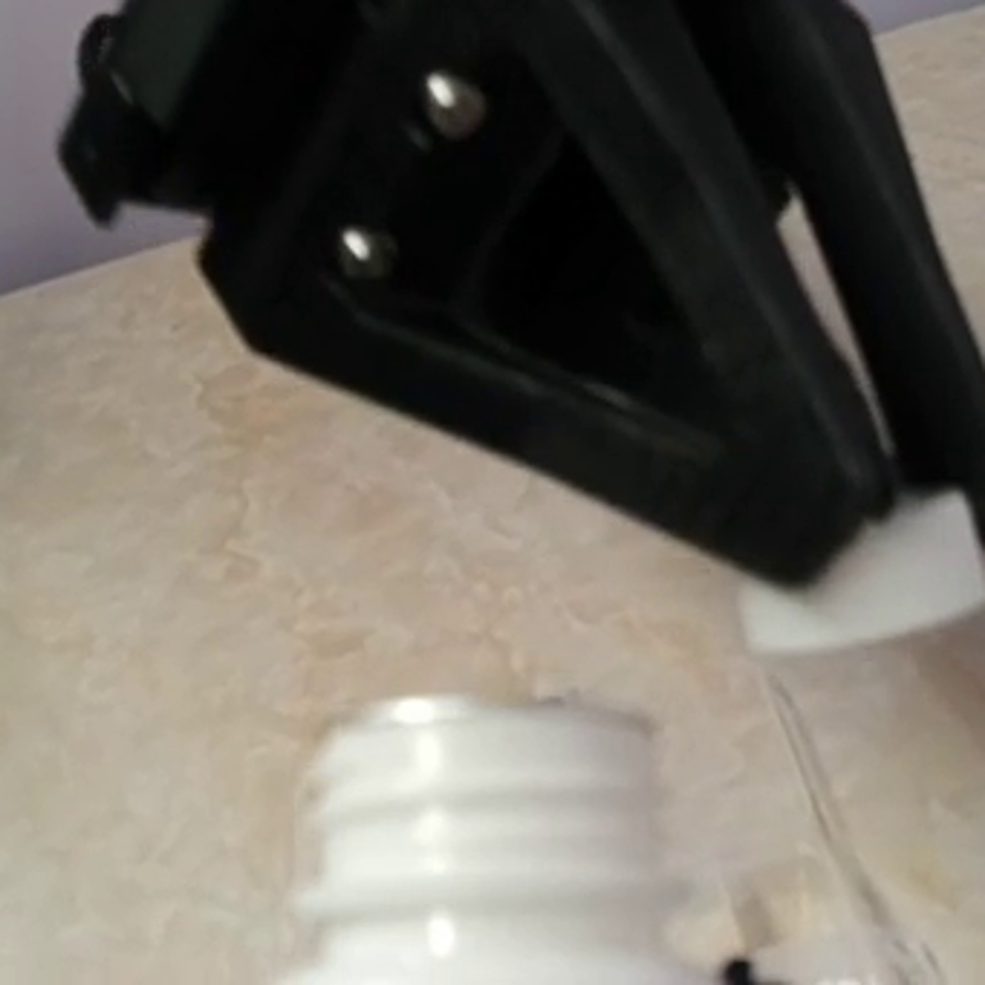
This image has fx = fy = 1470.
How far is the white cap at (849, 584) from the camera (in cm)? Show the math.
Actual size ~ 2.5 cm
Edges: (743, 615), (979, 547)
Size in pixels = sqrt((979 - 743)**2 + (615 - 547)**2) = 246 px
Depth = focal length * actual size / size in pixels = 1470 * 2.5 / 246 = 14.9 cm
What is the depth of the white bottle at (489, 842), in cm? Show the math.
Actual size ~ 2.0 cm
Edges: (319, 842), (660, 842)
Size in pixels = 660 - 319 = 341 px
Depth = focal length * actual size / size in pixels = 1470 * 2.0 / 341 = 8.6 cm
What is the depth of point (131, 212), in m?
0.83
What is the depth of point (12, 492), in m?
0.57
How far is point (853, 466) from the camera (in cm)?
13.4
